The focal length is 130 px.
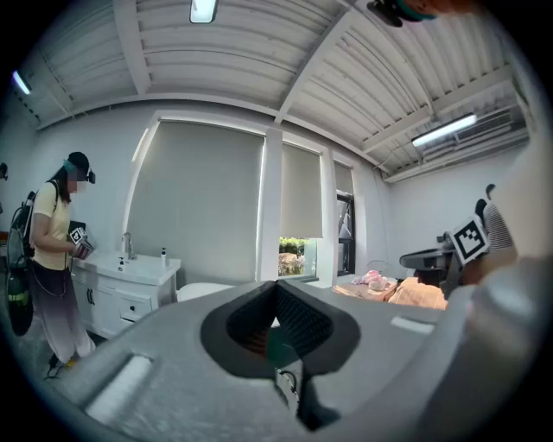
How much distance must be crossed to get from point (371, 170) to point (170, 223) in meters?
3.660

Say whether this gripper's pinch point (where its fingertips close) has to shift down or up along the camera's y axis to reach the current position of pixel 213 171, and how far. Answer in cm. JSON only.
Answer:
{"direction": "up", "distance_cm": 59.9}

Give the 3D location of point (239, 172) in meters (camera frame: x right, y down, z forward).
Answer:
(-0.437, -0.558, 1.522)

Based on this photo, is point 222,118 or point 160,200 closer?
point 160,200

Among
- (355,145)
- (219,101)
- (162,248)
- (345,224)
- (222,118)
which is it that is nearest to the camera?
(162,248)

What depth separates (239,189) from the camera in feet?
4.916

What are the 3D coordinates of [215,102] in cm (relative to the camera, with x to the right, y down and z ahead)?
(-74.0, -143.1, 121.1)

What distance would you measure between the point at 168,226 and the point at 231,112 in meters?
1.573

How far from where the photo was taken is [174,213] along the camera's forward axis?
3.916ft

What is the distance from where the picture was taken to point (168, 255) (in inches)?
43.88

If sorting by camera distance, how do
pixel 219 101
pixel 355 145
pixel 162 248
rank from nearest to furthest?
pixel 162 248 < pixel 219 101 < pixel 355 145

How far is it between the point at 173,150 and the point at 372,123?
9.473ft

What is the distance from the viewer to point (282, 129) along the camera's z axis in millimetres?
1627

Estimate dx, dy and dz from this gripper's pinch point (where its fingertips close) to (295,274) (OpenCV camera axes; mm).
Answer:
(289, 818, 1759)

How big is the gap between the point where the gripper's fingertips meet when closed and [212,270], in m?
1.450

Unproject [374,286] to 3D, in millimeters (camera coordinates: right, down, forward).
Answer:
(1064, 739, 1105)

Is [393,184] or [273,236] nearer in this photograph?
[273,236]

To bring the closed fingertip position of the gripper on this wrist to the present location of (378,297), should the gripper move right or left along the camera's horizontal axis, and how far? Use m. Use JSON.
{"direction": "right", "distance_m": 0.981}

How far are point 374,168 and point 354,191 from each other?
92.6 centimetres

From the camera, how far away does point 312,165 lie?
1.976 metres

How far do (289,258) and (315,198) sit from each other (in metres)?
0.978

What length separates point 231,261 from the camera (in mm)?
1366

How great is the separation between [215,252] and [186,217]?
1.632 ft

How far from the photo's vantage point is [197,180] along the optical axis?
1322 millimetres

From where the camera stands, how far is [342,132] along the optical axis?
73.22 inches

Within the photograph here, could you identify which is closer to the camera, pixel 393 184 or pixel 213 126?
pixel 213 126

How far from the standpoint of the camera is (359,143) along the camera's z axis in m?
2.026
